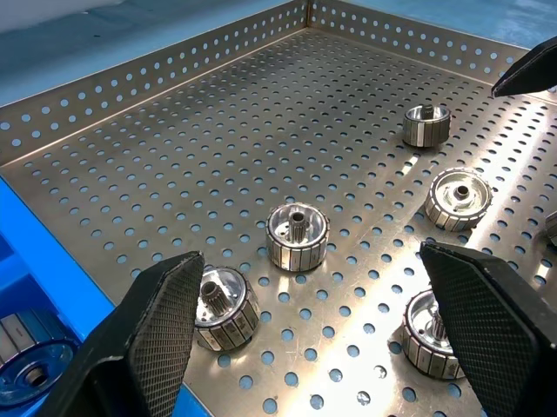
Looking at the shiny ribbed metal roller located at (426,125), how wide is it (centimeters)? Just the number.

3.8

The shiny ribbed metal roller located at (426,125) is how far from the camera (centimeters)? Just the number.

28.5

